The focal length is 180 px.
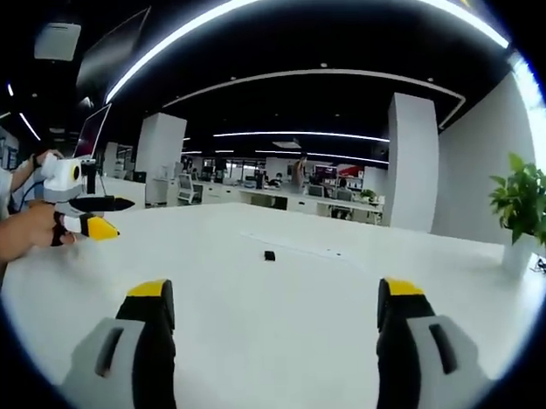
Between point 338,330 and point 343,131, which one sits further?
point 343,131

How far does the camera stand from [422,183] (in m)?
1.837

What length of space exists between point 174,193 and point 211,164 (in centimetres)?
160.3

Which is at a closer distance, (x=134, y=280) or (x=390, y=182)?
(x=134, y=280)

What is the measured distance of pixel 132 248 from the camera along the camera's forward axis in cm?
28.1

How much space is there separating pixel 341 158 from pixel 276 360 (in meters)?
4.975

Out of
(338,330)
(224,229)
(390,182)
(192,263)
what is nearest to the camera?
(338,330)

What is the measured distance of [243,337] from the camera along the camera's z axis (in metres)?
0.144

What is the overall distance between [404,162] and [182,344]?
267.5cm

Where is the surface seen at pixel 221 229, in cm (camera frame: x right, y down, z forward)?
(-15.3, 7.4, 53.4)

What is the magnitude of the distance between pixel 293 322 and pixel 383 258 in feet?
1.139

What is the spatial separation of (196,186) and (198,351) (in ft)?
11.448

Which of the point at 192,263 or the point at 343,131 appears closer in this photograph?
the point at 192,263

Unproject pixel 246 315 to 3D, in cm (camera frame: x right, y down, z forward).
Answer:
(-3.0, 12.5, 18.2)

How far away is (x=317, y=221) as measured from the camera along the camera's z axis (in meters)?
0.871

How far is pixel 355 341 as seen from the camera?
140 millimetres

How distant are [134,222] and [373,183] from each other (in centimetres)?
492.6

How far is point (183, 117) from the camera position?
4.336m

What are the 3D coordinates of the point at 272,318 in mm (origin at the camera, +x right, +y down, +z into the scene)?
(-1, 129, 181)

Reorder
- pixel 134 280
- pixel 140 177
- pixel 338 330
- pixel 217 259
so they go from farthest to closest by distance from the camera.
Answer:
pixel 140 177 > pixel 217 259 > pixel 134 280 > pixel 338 330

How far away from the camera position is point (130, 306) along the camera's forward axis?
6.0cm

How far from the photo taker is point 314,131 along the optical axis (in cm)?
425.7

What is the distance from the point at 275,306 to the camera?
0.206 metres
